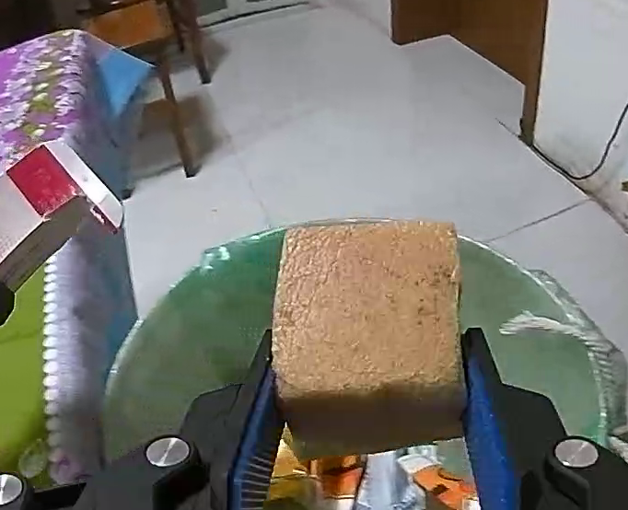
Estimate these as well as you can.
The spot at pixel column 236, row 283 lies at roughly 0.3 m from the camera.
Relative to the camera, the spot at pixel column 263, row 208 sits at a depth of 1.5 m.
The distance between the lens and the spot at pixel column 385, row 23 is 2.2 m.
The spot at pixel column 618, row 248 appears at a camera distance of 1.2 m.
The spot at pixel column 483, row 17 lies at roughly 1.9 m from the camera.
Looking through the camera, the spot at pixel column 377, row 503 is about 0.3 m away.
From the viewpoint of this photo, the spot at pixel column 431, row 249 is 0.1 m away.
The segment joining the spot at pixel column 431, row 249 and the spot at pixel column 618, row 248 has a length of 1.3 m.
